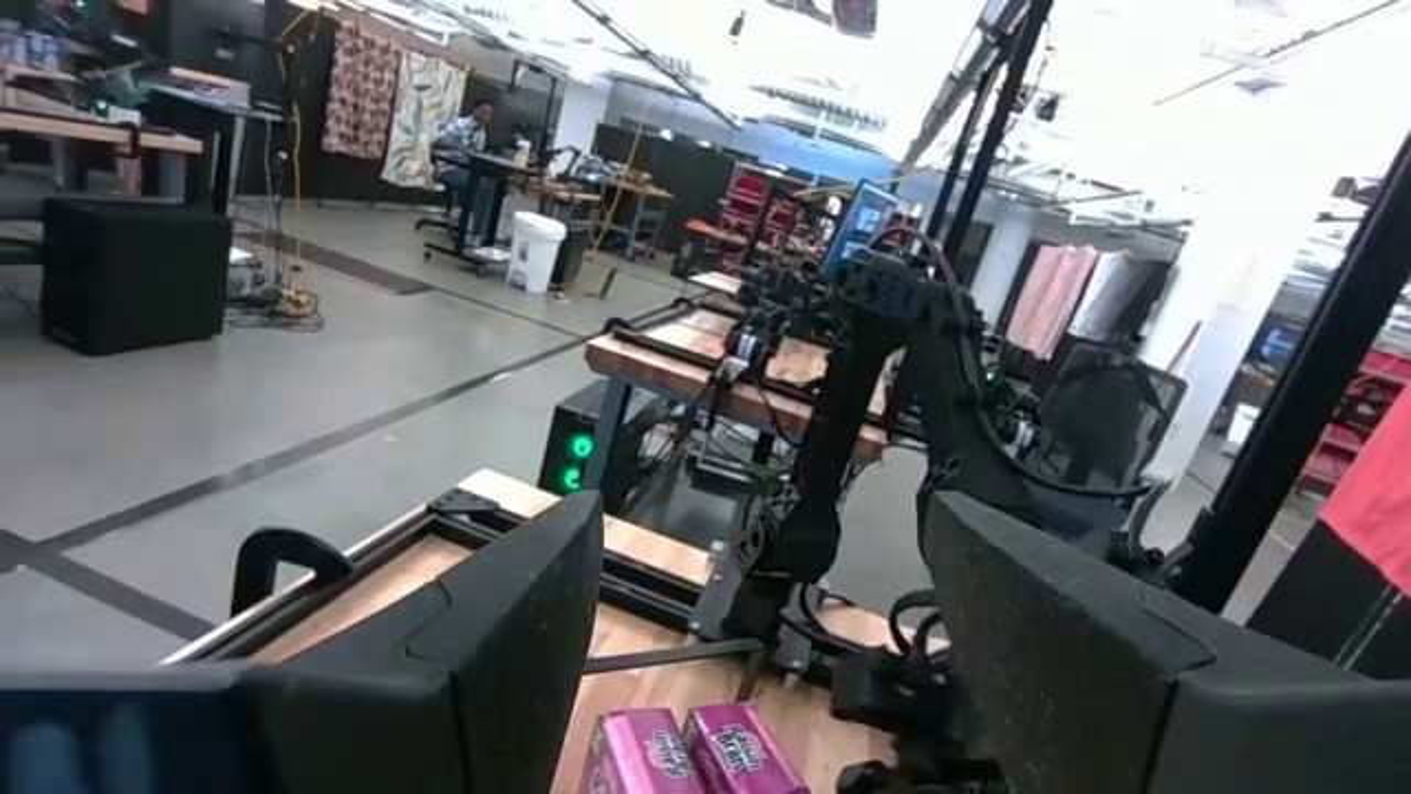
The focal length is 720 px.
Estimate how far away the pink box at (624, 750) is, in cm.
37.1
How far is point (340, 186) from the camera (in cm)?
596.2
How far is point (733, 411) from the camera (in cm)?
175.8
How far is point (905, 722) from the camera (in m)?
0.406
